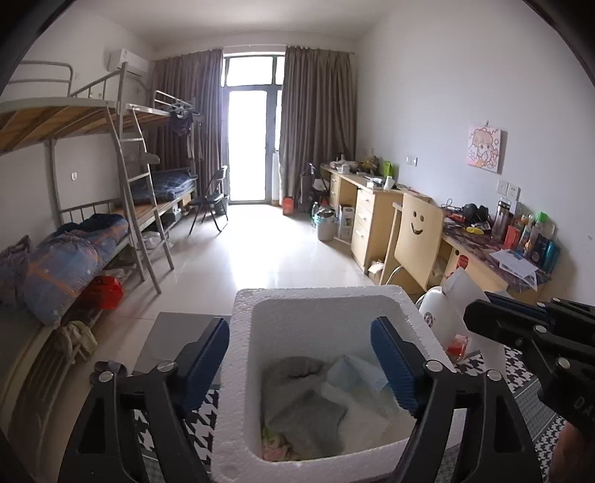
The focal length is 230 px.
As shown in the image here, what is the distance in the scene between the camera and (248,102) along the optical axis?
9.479 feet

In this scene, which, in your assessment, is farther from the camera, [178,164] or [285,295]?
[178,164]

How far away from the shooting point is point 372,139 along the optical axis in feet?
8.672

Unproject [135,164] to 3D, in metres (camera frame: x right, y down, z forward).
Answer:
(-1.280, -0.741, 1.344)

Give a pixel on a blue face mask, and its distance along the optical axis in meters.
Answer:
(353,375), 0.235 meters

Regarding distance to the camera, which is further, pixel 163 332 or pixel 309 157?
pixel 309 157

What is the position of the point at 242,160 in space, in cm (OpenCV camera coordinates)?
(-89.8, -156.2, 331.6)

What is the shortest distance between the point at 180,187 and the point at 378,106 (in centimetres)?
273.8

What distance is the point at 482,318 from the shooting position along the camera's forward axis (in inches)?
3.47

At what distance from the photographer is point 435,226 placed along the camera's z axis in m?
0.910

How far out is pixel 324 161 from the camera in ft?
10.954

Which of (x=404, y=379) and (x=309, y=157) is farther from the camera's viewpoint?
(x=309, y=157)

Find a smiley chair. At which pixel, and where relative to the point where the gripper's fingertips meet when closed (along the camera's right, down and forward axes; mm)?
[417, 238], offset (614, -142, 947)

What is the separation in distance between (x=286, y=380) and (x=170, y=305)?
151.2cm

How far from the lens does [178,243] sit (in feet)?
7.580

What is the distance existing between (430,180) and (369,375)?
194.0 cm

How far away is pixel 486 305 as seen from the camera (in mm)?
87

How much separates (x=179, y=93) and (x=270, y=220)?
2554 mm

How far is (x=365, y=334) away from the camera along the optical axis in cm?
23.4

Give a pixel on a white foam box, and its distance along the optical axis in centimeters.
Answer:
(316, 301), 21.1 centimeters
